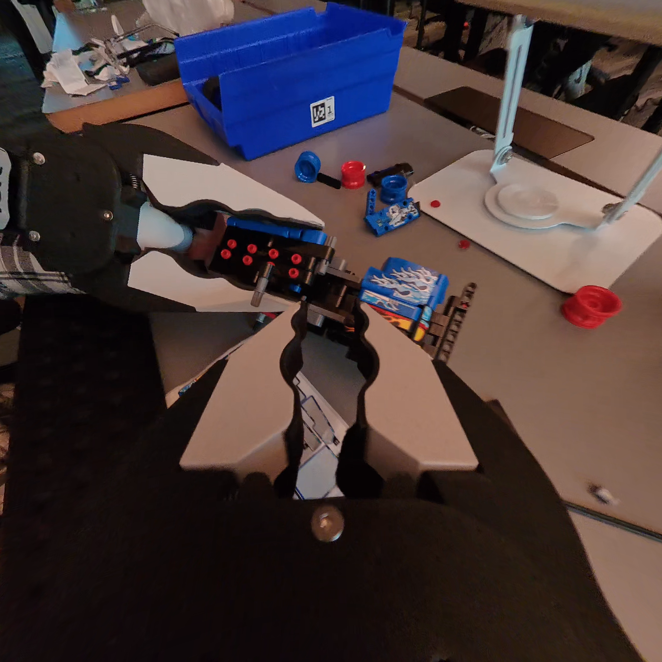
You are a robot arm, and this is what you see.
What depth does the camera see the spot at x=272, y=180 at?
a) 58 cm
b) 26 cm
c) 38 cm
d) 17 cm
c)
What's farther from the viewpoint: the spot at x=509, y=655 or the spot at x=369, y=72?
a) the spot at x=369, y=72
b) the spot at x=509, y=655
a)
whether the spot at x=108, y=478 is farther from the viewer than the spot at x=286, y=108
a) No
b) Yes
a)
Report the depth value at the spot at x=47, y=608.
a) 135 cm
b) 64 cm
c) 14 cm
d) 30 cm
c)
